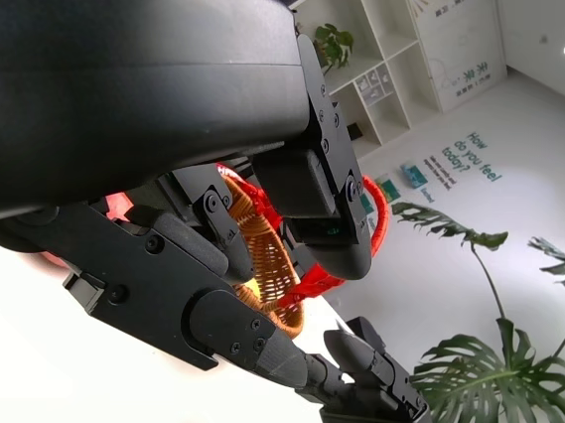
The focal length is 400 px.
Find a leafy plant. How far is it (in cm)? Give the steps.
Pixel: (333, 43)
Edge pixels: (326, 23), (342, 66)
Size in the image = sqrt((342 - 326)**2 + (66 - 23)**2) = 46 px
Real size ~ 40.8 cm
Depth = focal length * real size / size in the image = 400 * 40.8 / 46 = 354.8 cm
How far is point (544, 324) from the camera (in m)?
2.349
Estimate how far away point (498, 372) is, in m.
1.479
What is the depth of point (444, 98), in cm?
382.6
